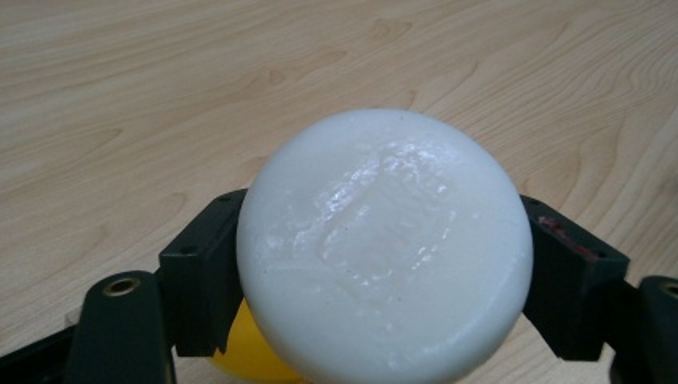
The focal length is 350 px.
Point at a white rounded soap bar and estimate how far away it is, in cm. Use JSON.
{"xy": [384, 239], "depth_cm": 7.0}
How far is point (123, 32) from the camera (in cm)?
25.5
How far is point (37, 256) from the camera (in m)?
0.173
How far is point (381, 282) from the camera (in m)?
0.067
